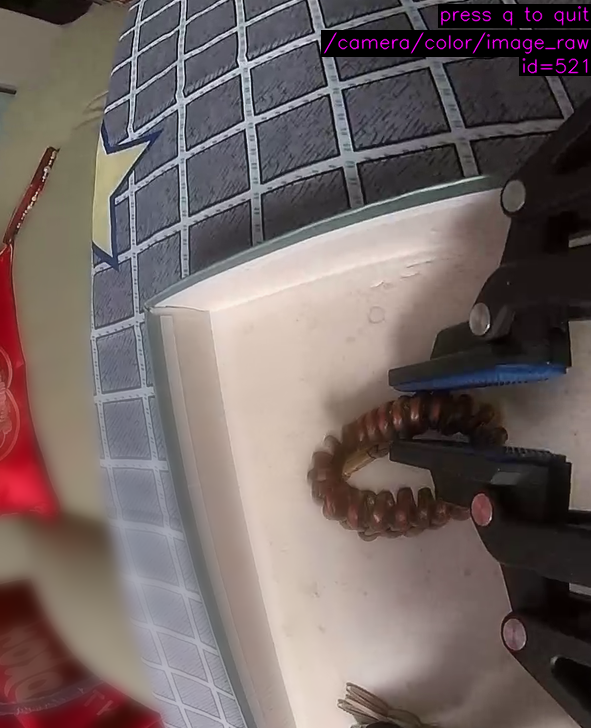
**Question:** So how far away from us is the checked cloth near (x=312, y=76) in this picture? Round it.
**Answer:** about 15 cm

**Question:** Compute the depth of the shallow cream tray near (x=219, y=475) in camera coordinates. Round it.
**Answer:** about 16 cm

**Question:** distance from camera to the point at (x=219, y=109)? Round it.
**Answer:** about 18 cm

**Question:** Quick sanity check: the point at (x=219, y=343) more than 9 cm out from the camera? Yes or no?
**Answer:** yes

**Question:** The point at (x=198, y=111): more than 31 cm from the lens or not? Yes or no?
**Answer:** no

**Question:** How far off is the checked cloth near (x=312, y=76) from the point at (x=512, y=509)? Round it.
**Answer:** about 18 cm

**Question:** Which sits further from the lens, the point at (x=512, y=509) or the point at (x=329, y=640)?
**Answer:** the point at (x=329, y=640)

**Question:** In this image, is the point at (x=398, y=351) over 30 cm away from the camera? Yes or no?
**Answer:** no

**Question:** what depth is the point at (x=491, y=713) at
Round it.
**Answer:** about 11 cm

